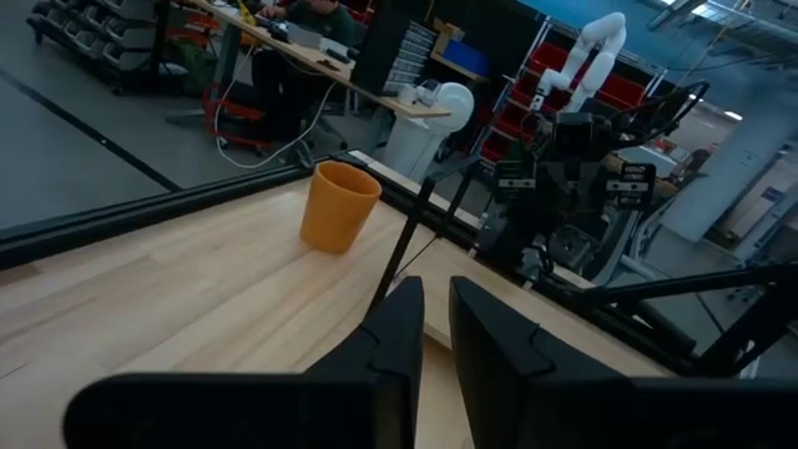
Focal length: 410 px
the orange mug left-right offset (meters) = 0.080 left
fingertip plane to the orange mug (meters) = 0.373
